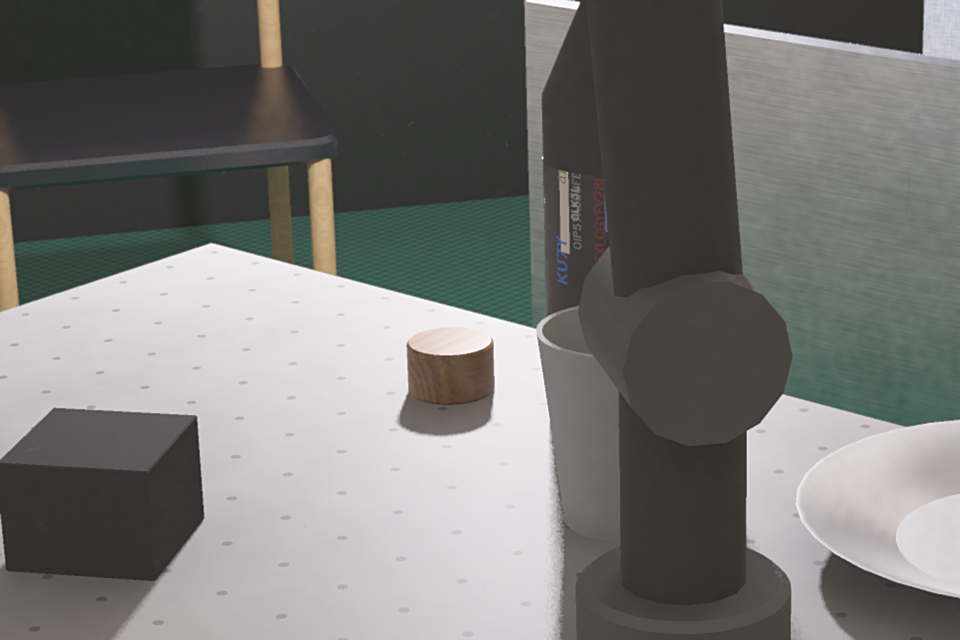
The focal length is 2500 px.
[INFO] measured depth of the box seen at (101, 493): 4.0 ft
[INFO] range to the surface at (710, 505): 3.6 ft
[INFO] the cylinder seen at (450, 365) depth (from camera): 4.7 ft
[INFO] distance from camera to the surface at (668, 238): 3.4 ft
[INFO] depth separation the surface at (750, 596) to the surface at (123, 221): 10.1 ft
